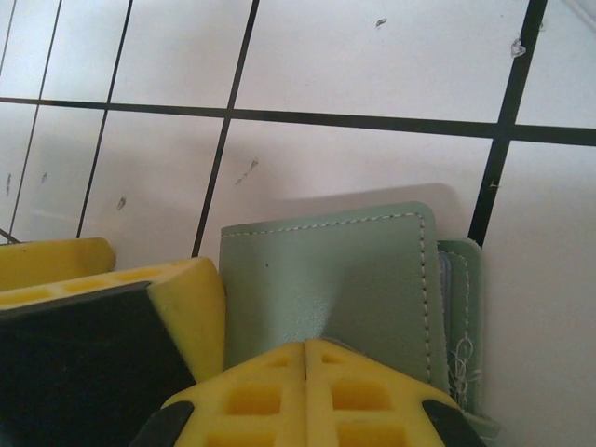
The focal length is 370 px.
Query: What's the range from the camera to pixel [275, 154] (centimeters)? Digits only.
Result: 13.1
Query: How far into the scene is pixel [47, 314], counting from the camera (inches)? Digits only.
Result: 2.5
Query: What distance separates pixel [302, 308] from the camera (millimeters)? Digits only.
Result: 104
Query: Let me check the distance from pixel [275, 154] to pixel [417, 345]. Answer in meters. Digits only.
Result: 0.079
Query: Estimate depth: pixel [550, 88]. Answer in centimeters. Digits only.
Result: 8.6
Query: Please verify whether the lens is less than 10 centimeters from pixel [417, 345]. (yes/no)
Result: yes
